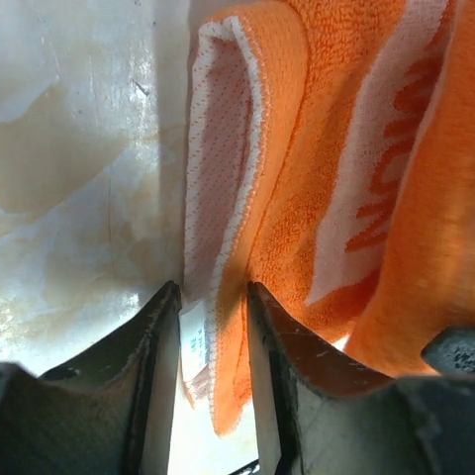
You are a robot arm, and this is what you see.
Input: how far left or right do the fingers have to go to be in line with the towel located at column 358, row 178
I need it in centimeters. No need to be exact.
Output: right: 5
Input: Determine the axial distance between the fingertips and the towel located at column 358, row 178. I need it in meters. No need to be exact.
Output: 0.04
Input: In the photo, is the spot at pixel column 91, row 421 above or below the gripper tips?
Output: below
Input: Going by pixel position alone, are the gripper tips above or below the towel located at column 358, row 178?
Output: below
